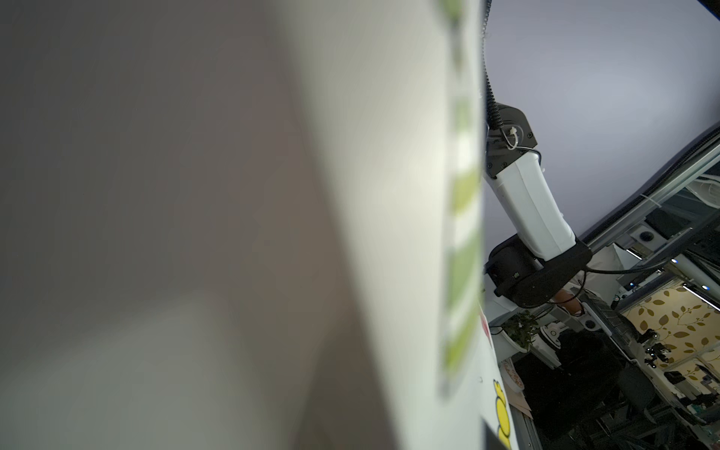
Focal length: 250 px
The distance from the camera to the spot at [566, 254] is 356 mm.
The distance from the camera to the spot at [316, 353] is 206 mm.
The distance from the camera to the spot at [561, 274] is 370 mm.
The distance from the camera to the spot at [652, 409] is 2003 mm.
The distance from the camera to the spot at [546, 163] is 630 mm.
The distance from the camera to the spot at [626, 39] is 528 mm.
